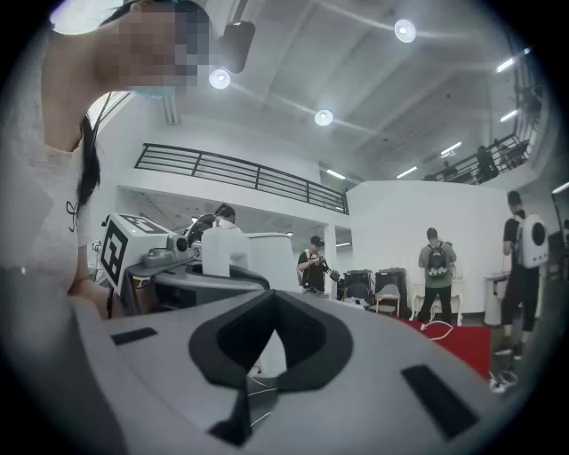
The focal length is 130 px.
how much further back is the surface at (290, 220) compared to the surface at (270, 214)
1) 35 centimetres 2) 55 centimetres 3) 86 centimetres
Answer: 2
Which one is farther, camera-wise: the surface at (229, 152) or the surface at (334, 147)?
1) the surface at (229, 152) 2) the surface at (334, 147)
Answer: 2
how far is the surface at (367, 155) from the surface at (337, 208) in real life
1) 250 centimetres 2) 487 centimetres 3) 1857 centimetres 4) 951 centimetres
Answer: 1
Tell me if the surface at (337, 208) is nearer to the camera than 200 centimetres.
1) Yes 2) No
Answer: 2
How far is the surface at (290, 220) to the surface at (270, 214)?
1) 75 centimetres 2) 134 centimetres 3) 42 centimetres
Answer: 1
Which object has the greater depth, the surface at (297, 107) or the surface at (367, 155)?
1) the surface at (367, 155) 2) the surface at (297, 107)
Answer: 1
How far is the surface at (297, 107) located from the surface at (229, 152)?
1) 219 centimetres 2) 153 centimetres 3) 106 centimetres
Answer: 1
